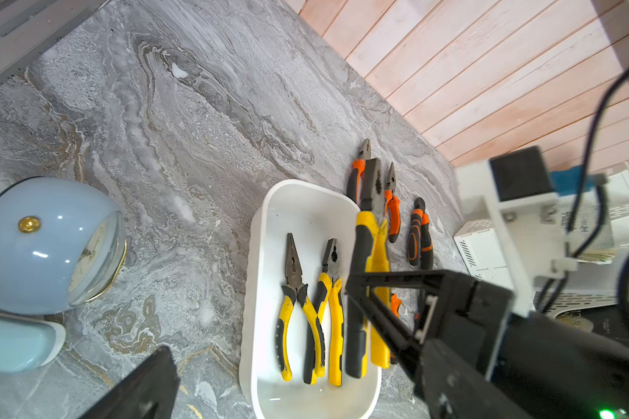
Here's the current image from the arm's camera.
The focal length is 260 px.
Side of the small clock with respect to the end effector: left or right?
Confirmed: left.
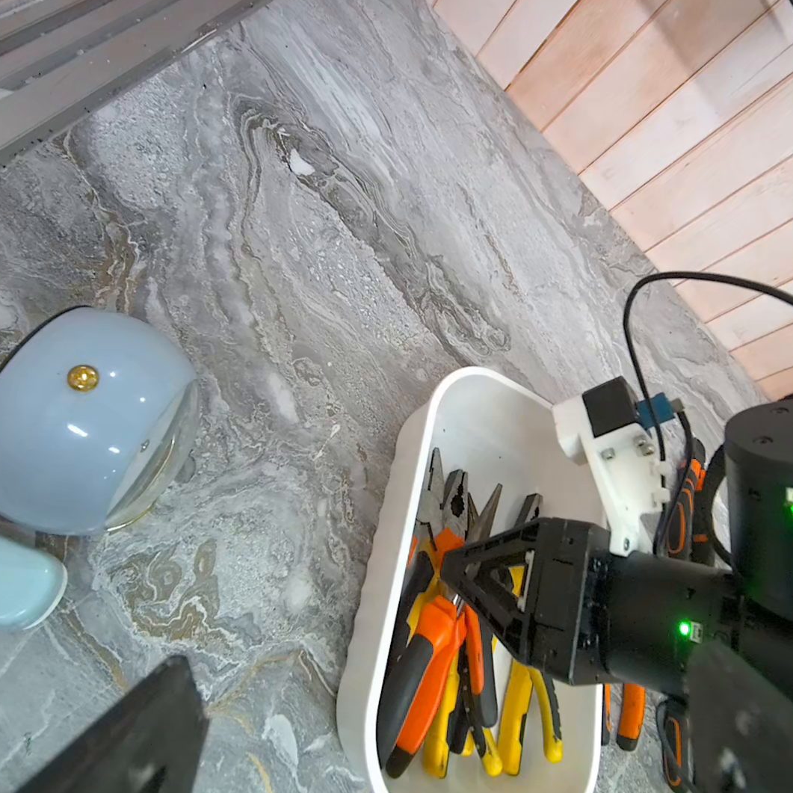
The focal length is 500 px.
Side of the white storage box @ (489, 427) with respect to the end effector: left or right?
Confirmed: right.
